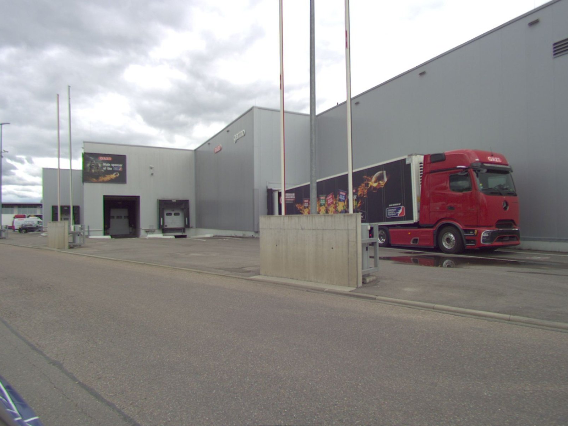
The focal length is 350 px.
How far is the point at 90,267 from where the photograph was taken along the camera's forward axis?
448 inches

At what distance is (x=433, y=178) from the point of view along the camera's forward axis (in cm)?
1396

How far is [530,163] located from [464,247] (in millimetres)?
4969

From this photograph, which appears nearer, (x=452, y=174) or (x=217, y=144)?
(x=452, y=174)

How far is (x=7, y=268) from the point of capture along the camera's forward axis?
11623mm

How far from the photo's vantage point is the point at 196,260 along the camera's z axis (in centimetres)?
1245

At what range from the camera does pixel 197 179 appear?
40.9 meters

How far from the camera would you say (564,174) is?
13.5m

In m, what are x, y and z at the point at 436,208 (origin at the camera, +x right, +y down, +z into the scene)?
(5.99, -0.18, 13.89)

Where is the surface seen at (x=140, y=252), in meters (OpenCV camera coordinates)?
(-6.32, 1.71, 15.63)

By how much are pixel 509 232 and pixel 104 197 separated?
36.8m

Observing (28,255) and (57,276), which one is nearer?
(57,276)

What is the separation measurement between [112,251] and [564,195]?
19.1 meters

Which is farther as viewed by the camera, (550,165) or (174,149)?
(174,149)

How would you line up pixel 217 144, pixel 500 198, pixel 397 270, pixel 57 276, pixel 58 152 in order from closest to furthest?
pixel 397 270 < pixel 57 276 < pixel 500 198 < pixel 58 152 < pixel 217 144

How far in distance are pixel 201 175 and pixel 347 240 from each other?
1338 inches

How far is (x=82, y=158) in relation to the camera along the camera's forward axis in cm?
3639

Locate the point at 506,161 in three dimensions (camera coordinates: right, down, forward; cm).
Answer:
(835, -187, 1331)

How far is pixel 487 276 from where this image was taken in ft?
26.1

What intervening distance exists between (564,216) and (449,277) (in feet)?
30.2

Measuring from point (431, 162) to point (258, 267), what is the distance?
8432 millimetres

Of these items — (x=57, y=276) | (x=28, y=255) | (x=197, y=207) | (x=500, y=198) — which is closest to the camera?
(x=57, y=276)

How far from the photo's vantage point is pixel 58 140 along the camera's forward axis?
19.6 meters
